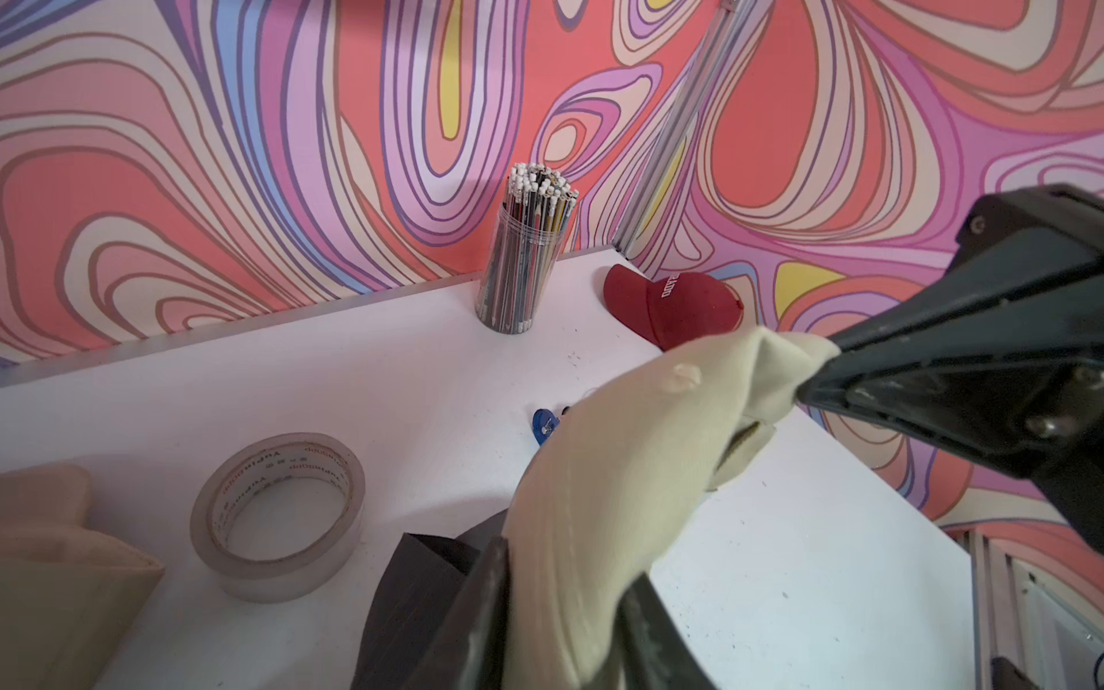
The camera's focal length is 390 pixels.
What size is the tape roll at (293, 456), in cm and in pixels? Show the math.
Real span ≈ 10.5 cm
Opposite edges: (237, 452), (329, 577)
Span in the image = √((329 - 237)² + (577 - 452)²) = 155 px
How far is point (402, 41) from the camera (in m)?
0.37
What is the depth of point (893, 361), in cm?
12.8
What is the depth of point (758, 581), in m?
0.39
